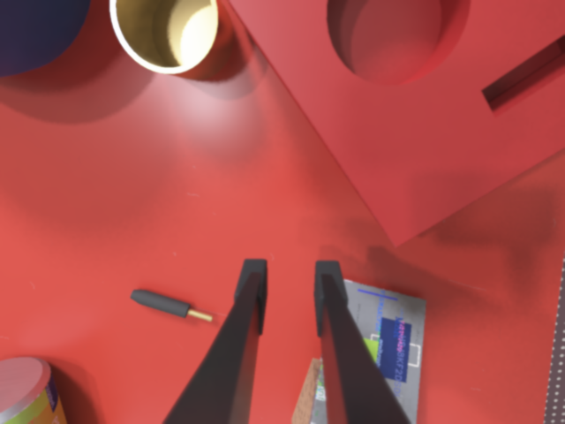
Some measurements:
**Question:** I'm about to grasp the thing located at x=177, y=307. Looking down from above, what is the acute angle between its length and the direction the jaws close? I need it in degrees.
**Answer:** 18

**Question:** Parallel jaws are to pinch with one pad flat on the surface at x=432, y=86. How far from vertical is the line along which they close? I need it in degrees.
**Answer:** 0

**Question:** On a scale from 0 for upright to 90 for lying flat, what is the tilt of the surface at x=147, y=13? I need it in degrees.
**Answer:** 1

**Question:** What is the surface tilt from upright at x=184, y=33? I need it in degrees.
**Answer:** 90

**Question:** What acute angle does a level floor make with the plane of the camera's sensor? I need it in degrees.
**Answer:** 18

